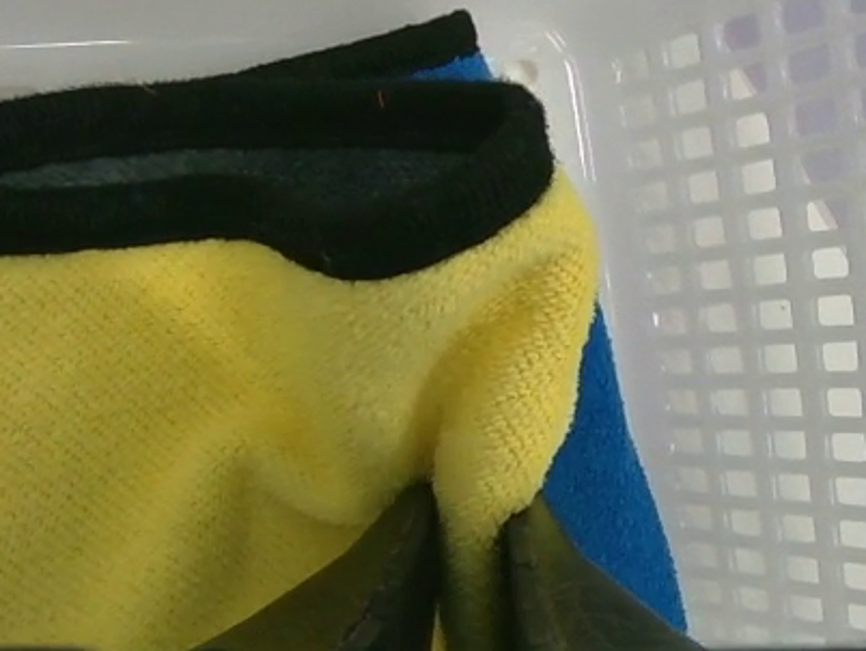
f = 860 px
Should the TCP slide left or right to align with the white slotted basket at (811,76)? Format: JSON
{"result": "right"}

Is the yellow towel at (98,447) to the gripper's left or to its right? Format: JSON
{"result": "left"}

Can you tell how far the white slotted basket at (811,76) is from the camera? Report lengths in m. Format: JSON
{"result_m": 0.177}

